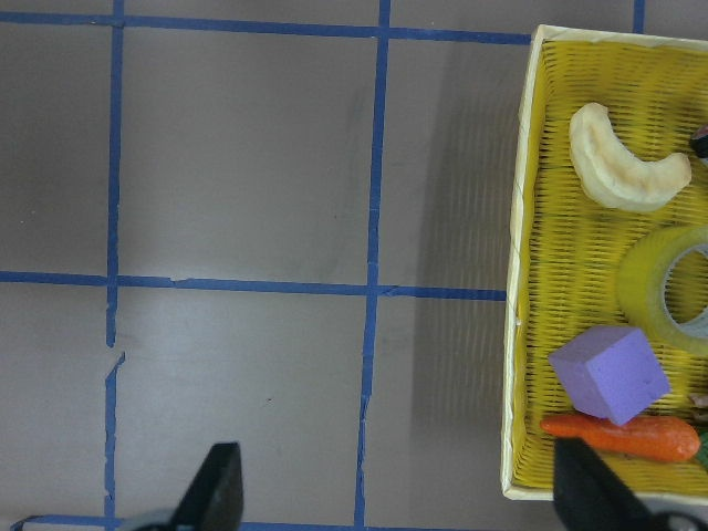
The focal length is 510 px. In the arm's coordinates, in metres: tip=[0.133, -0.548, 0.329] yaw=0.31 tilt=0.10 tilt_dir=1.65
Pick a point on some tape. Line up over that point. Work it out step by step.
Tape: pixel (647, 266)
Where the gripper would land: (364, 325)
Offset right in the picture ~ 0.242 m
Offset up in the picture ~ 0.052 m
Picture right, in the arm's axes = (cos(yaw), sin(yaw)) = (cos(0.31), sin(0.31)) = (0.952, 0.305)
Picture up, in the arm's axes = (-sin(yaw), cos(yaw)) = (-0.305, 0.952)
Move = offset right * picture right + offset up * picture up = 0.242 * (0.952, 0.305) + 0.052 * (-0.305, 0.952) = (0.215, 0.123) m
New position = tip + move = (0.133, -0.548) + (0.215, 0.123) = (0.348, -0.425) m
Distance to move = sqrt(0.215**2 + 0.123**2) = 0.248 m
Lined up to begin with (within 0.02 m)? 0.248 >= 0.02, so no
